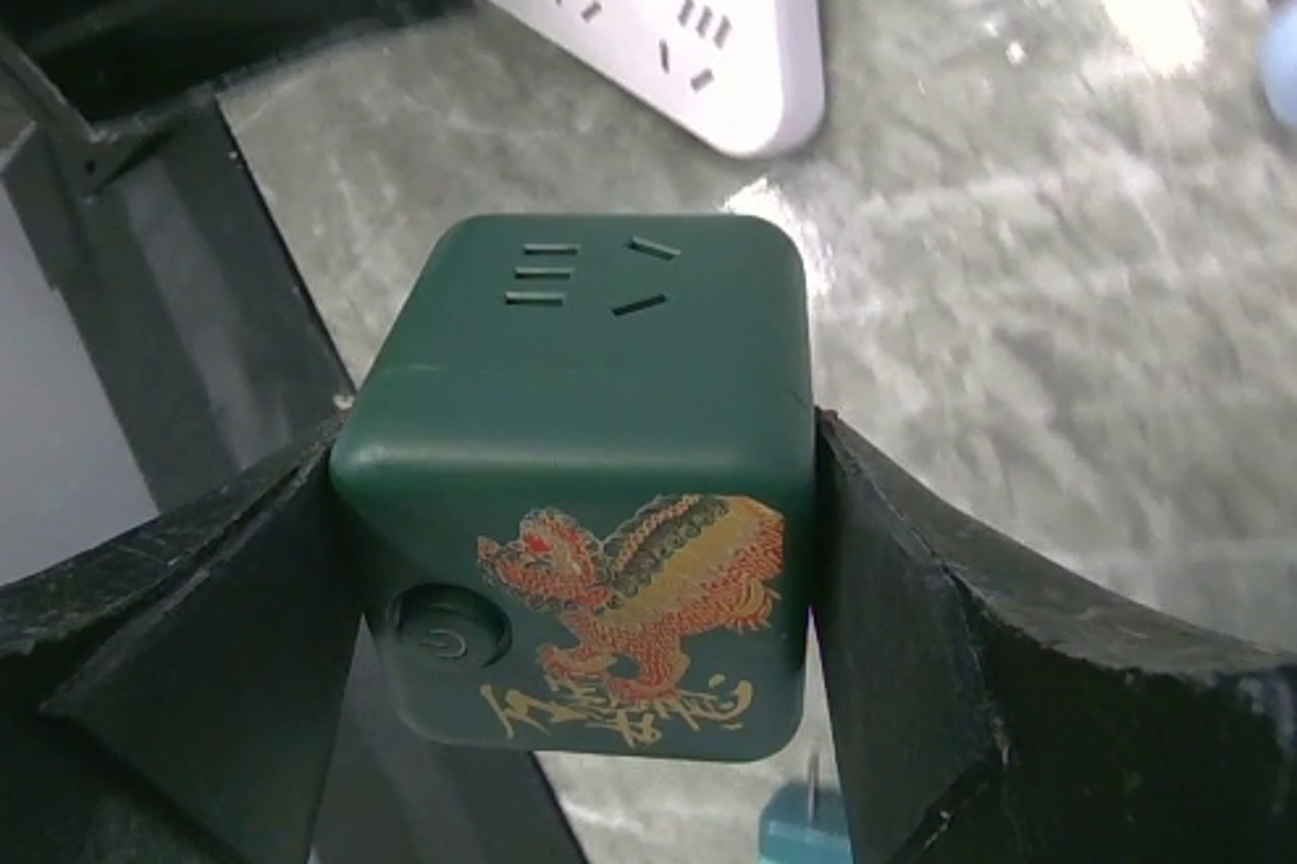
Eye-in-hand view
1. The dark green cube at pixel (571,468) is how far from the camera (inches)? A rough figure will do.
4 inches
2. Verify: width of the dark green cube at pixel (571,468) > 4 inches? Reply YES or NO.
NO
